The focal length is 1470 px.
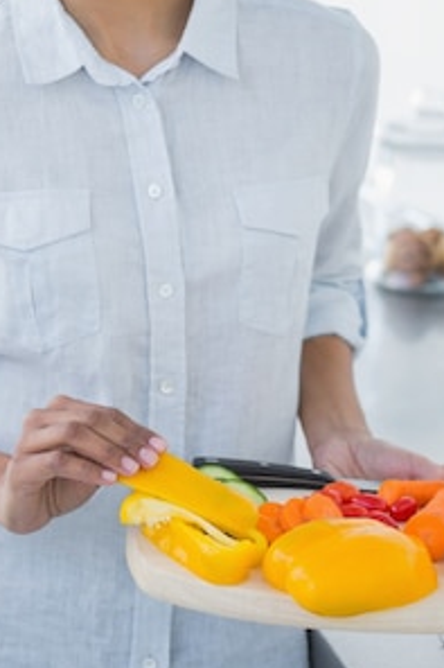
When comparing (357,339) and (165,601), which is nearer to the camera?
(165,601)

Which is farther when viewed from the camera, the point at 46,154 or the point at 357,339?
the point at 357,339

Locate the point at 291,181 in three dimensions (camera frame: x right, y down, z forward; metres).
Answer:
(0.05, -0.12, 1.12)

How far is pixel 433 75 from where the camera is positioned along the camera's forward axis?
2316mm

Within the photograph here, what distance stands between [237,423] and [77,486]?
0.16 meters

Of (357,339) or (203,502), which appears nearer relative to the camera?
(203,502)

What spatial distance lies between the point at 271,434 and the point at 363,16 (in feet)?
5.26

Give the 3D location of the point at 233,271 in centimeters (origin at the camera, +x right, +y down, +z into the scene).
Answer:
(1, -5, 110)

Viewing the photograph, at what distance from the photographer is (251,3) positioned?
1.13 metres

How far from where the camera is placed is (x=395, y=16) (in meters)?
2.45

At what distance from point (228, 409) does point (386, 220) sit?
3.38 ft

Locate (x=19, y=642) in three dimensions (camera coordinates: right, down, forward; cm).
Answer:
(-15, 23, 113)

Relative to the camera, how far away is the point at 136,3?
110 cm

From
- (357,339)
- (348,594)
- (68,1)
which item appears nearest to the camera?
(348,594)

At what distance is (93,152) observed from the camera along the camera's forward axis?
3.51 ft

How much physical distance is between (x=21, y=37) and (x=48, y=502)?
1.11 feet

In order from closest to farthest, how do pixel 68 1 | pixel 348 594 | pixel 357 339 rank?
pixel 348 594, pixel 68 1, pixel 357 339

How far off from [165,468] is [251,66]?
329 millimetres

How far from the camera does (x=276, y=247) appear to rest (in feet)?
3.62

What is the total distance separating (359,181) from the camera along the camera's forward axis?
1.24 meters

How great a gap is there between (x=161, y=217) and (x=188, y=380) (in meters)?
0.12

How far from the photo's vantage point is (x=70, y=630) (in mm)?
1124

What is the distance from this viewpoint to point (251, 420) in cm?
113
